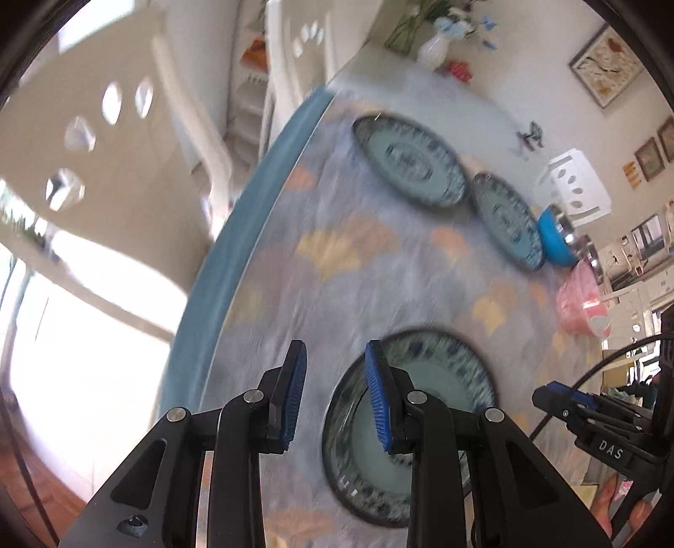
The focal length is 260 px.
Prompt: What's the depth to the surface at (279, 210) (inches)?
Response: Around 8.6 in.

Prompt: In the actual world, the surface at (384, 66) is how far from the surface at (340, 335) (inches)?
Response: Best guess: 26.5 in.

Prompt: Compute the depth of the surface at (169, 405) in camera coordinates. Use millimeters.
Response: Roughly 139 mm.

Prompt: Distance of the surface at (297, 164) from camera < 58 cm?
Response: yes

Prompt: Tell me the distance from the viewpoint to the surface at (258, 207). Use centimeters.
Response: Its depth is about 21.3 cm.

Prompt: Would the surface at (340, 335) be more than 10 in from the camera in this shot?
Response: no

